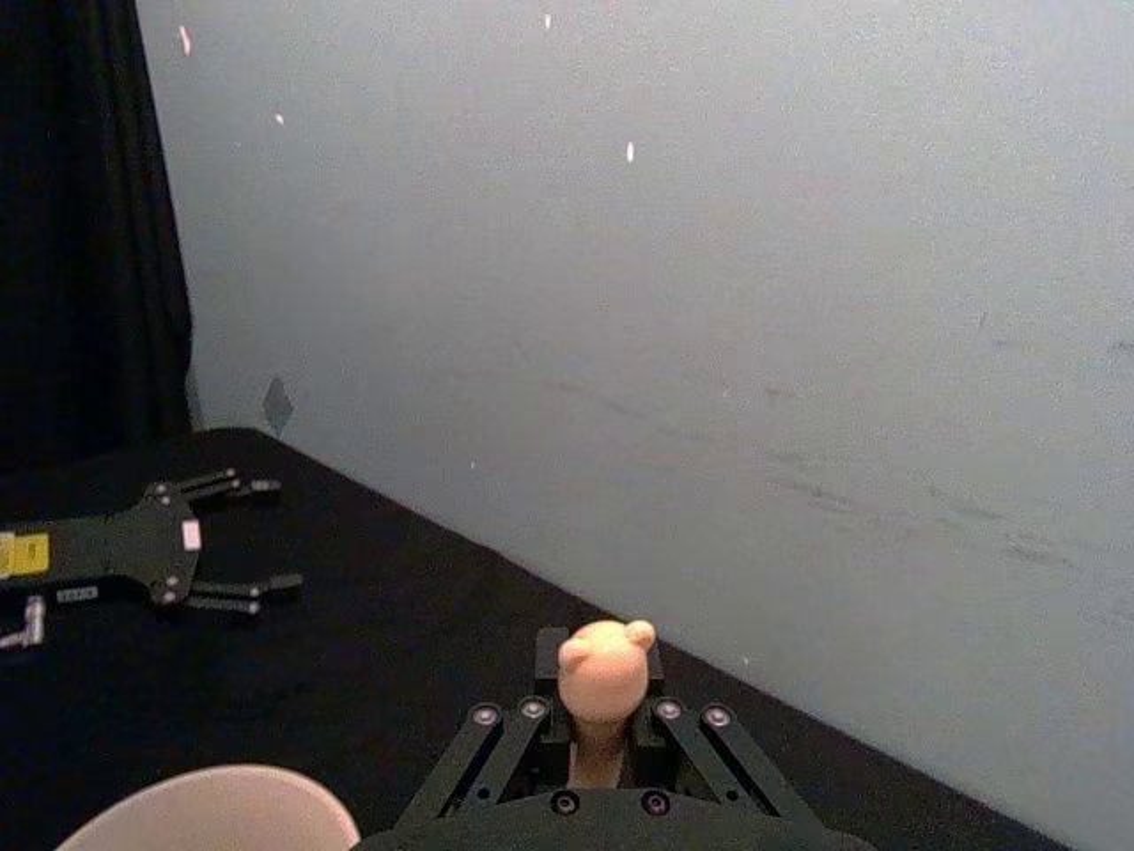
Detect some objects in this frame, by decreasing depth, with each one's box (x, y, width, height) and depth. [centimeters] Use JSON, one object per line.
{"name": "black curtain", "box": [0, 0, 191, 473], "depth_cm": 91.7}
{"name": "white bowl", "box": [58, 764, 302, 87], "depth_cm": 32.0}

